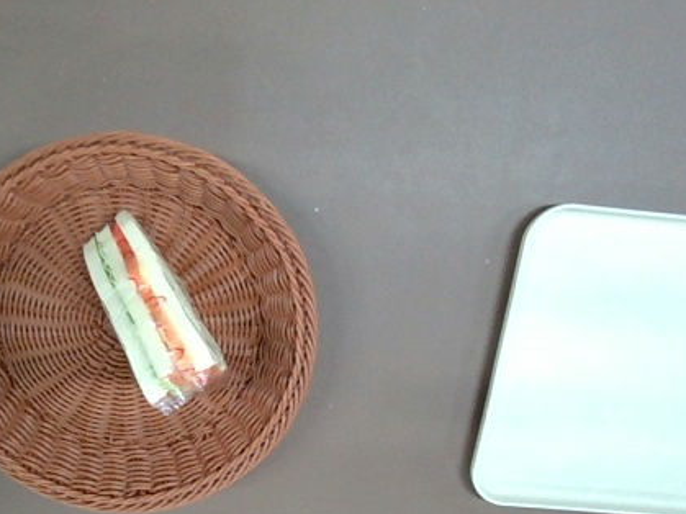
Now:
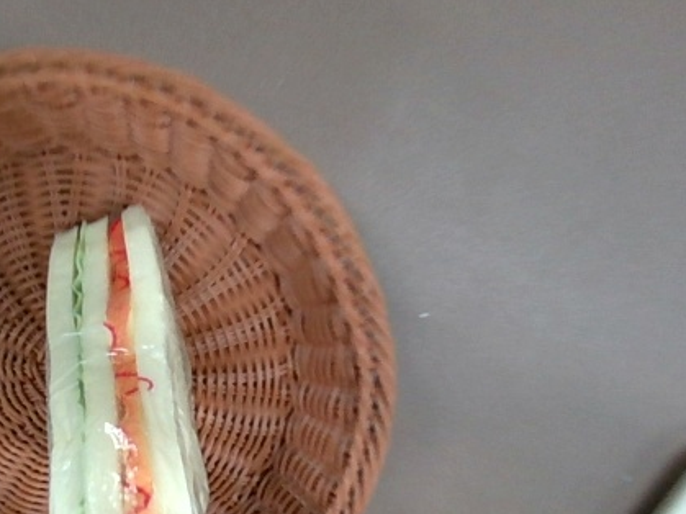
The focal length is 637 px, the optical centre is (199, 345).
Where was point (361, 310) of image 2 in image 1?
[265, 218]
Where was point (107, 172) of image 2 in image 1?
[97, 199]
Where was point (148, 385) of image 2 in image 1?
[163, 299]
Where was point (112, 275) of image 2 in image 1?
[123, 253]
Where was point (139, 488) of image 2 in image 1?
[176, 348]
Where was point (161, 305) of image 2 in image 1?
[154, 256]
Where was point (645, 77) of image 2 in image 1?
[383, 22]
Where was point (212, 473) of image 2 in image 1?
[228, 355]
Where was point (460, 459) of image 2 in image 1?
[378, 289]
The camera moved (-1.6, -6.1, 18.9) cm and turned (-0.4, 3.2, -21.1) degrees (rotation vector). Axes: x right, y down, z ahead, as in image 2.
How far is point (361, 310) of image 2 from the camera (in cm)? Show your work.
Match in image 1: (265, 218)
Lens distortion: small
With the camera's turn undone = (265, 218) rotated by (0.4, -3.2, 21.1) degrees = (272, 240)
Shift in x = 272 − 361 = -89 px
Pixels from centre = 272 − 199 = 73 px
Depth = (focal length × move right − pixels from centre × move ahead) / shift = (637 × (-1.6) − 73 × 18.9) / (-89) = (-1019.2 − 1379.7) / (-89) = -2398.9 / (-89) = 27.0 cm
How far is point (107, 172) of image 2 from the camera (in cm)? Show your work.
Match in image 1: (97, 199)
Lens distortion: small
With the camera's turn undone = (97, 199) rotated by (0.4, -3.2, 21.1) degrees = (122, 159)
Shift in x = 122 − 107 = 15 px
Pixels from centre = 122 − 199 = -77 px
Depth = (focal length × move right − pixels from centre × move ahead) / shift = (637 × (-1.6) − (-77) × 18.9) / 15 = (-1019.2 − (-1455.3)) / 15 = 436.1 / 15 = 29.1 cm
